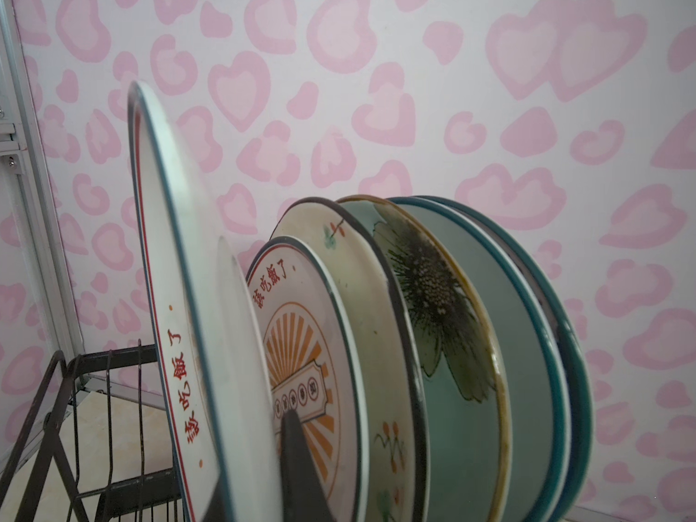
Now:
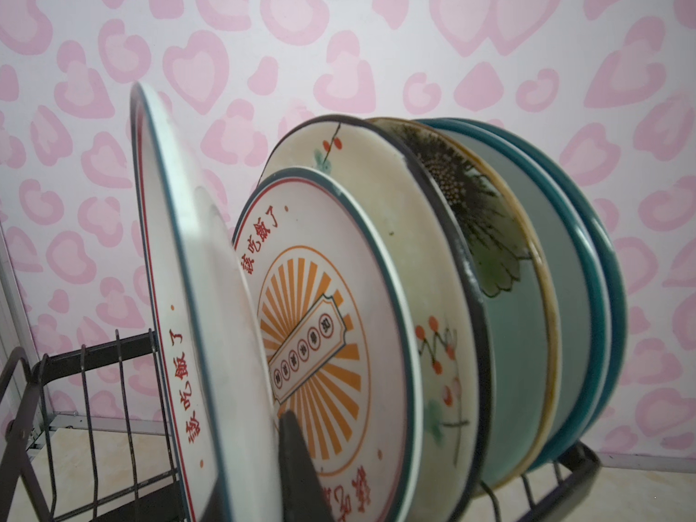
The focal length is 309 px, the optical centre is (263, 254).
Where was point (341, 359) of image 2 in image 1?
[320, 424]
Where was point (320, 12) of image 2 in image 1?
[367, 42]
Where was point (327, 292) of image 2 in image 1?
[317, 360]
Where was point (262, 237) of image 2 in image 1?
[273, 281]
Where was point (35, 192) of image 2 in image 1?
[86, 185]
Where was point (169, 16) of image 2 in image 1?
[217, 35]
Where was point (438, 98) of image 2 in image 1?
[482, 140]
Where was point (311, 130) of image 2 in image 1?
[321, 209]
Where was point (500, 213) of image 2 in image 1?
[477, 337]
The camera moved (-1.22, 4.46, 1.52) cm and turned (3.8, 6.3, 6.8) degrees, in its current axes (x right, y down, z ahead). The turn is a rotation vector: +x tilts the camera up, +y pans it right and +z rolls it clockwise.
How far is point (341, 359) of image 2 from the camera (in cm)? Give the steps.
In image 1: (320, 424)
Lens distortion: small, but non-square pixels can throw off triangulation
Depth ≈ 13.4 cm
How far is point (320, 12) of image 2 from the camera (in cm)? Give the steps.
In image 1: (367, 42)
Lens distortion: small, but non-square pixels can throw off triangulation
Depth ≈ 31.8 cm
